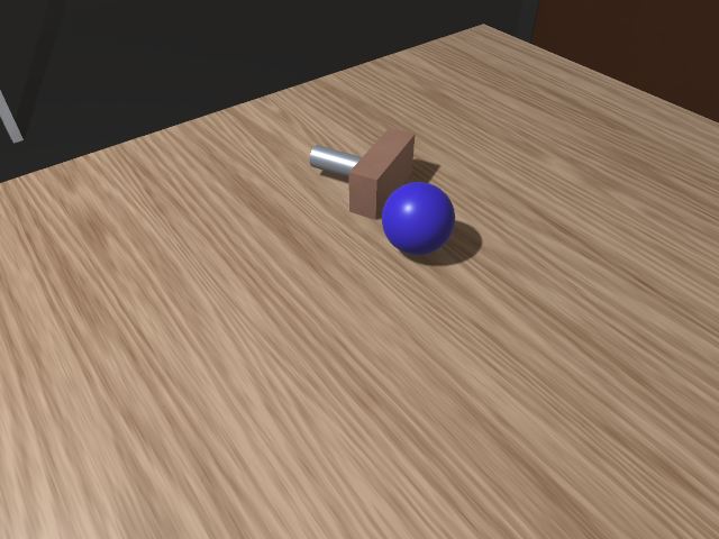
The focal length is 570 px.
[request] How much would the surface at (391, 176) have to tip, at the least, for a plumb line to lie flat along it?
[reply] roughly 0 degrees
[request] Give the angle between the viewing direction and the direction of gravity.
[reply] roughly 46 degrees
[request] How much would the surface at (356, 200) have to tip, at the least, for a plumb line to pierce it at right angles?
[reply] roughly 90 degrees
